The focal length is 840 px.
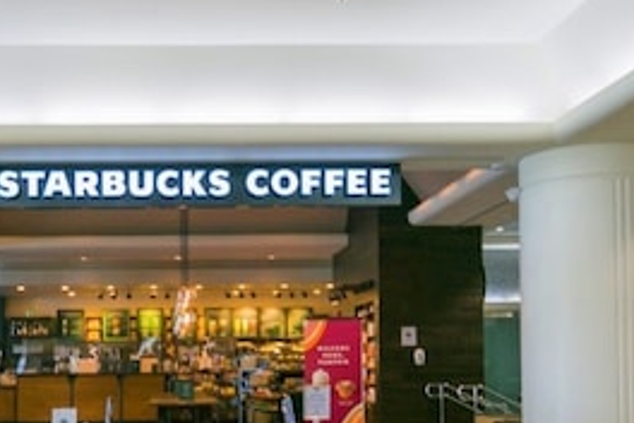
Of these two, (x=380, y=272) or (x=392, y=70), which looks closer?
(x=392, y=70)

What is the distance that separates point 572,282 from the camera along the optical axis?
338 inches

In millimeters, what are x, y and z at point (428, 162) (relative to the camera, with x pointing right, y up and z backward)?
(1063, 460, -8764)

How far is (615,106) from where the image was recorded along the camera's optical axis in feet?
24.8

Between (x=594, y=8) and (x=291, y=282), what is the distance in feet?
37.2

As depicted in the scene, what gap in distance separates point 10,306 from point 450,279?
10589 millimetres

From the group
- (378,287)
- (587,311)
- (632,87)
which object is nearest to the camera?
(632,87)

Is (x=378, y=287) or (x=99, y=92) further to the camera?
(x=378, y=287)

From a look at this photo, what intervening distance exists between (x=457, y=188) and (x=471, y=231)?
10.5 feet

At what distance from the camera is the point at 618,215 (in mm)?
8667

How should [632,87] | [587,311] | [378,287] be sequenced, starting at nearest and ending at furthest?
[632,87] < [587,311] < [378,287]

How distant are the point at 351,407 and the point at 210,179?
17.7 ft

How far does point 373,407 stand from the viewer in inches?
540

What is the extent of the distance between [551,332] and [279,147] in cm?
323

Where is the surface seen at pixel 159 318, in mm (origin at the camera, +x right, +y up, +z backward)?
(-3603, -2438, -18853)

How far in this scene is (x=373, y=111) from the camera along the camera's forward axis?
26.7 feet

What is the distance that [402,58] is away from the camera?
27.0ft

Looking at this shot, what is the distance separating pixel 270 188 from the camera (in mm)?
7878

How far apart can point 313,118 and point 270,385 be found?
7.65 metres

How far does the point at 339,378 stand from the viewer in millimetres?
12059

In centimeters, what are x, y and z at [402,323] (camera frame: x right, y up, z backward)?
(133, -182, -1381)

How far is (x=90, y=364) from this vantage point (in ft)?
49.6

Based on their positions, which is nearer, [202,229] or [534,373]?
[534,373]
